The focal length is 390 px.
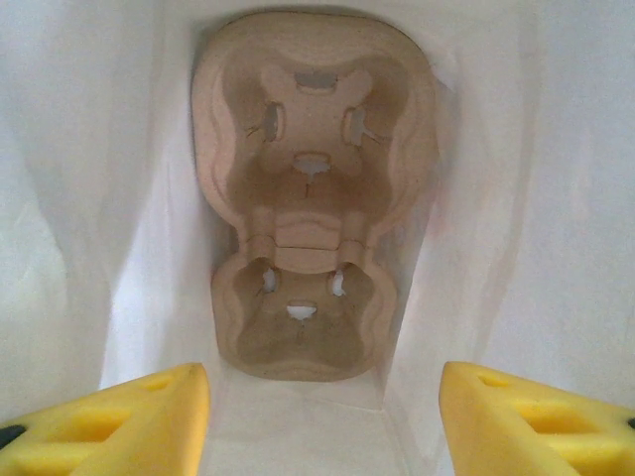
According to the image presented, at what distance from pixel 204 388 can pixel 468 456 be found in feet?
0.195

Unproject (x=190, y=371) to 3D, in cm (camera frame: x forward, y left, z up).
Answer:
(8.5, 2.8, -2.9)

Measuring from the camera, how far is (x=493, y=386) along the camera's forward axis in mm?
78

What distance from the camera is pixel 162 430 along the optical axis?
0.069 meters

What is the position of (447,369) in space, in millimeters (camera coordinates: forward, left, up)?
(89, -30, -30)

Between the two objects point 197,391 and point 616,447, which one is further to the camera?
point 197,391

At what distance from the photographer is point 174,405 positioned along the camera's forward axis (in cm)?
7.4

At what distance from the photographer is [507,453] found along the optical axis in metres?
0.062

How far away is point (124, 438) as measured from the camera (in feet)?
0.198

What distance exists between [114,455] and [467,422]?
0.210 feet

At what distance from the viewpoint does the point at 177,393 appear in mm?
77

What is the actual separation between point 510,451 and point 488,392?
0.044ft

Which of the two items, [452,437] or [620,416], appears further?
[452,437]

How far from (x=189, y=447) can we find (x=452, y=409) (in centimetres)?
5.8

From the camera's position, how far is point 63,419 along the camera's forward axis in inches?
2.61

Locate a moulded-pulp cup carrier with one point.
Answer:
[309, 198]

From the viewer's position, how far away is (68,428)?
0.066 metres
